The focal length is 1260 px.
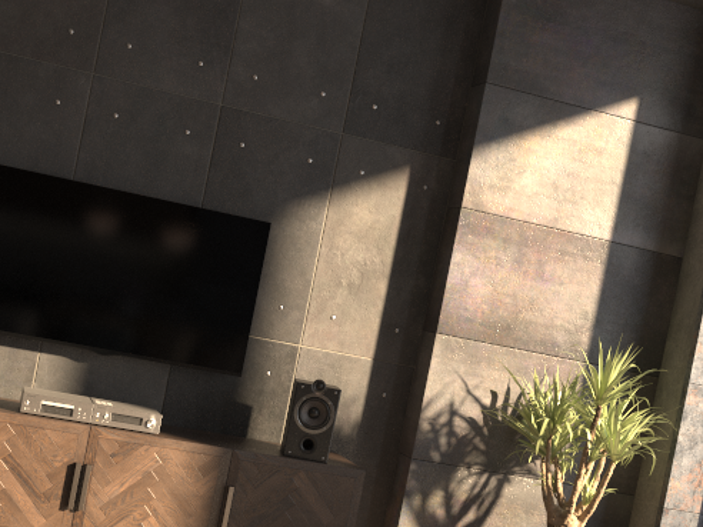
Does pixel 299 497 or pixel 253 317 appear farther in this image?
pixel 253 317

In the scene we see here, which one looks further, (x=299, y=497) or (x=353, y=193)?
(x=353, y=193)

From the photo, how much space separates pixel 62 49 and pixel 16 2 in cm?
27

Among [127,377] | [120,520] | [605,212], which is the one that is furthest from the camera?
[605,212]

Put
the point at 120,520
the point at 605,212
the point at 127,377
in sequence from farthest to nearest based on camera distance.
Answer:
the point at 605,212 → the point at 127,377 → the point at 120,520

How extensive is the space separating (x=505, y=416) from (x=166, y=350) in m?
1.58

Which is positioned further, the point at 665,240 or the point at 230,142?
the point at 665,240

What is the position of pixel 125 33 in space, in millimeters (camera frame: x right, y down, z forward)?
(-1010, -1022, 5705)

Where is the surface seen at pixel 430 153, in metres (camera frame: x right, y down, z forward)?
(0.38, -0.52, 6.10)

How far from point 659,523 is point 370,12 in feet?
9.07

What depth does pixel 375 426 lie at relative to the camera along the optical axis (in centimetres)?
604

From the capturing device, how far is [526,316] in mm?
6035

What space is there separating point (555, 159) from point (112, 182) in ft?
6.83

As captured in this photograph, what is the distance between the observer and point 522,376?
6.03m

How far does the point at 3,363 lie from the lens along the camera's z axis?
5.57 metres

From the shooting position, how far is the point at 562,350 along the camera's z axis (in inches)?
240

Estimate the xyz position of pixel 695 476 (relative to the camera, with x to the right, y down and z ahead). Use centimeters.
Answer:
(163, 101, 592)

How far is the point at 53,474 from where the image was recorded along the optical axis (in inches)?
202

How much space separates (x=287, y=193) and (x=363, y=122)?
50 cm

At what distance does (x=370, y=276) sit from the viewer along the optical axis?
6.03 m

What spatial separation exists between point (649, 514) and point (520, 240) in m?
1.47

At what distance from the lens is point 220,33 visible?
19.1 feet

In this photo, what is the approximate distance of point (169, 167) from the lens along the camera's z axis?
227 inches
